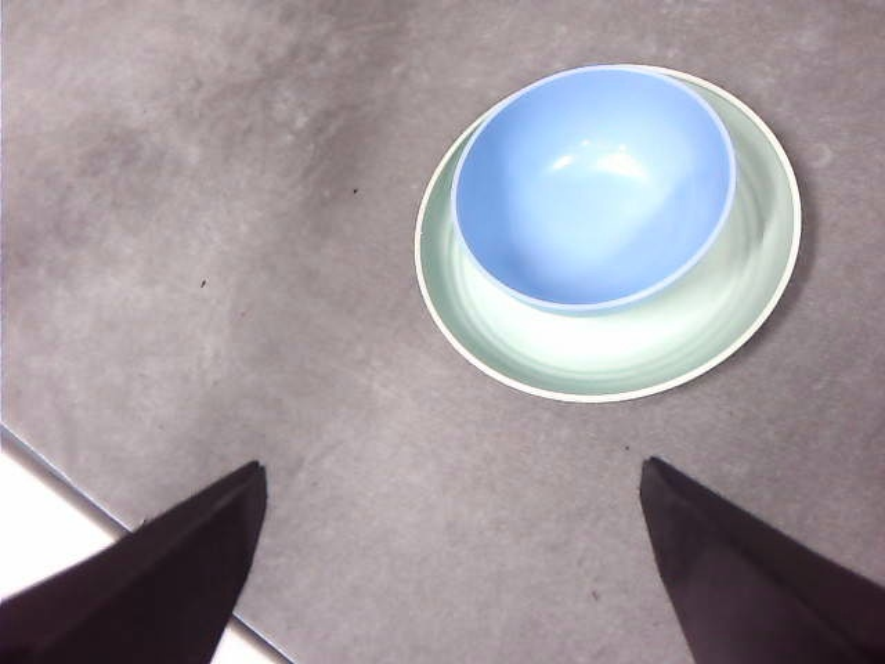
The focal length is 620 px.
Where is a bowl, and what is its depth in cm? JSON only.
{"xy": [595, 187], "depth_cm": 37.0}
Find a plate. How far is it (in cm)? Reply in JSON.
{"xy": [754, 296], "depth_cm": 30.9}
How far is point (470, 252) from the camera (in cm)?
32.1
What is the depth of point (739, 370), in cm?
31.3
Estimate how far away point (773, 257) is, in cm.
31.2
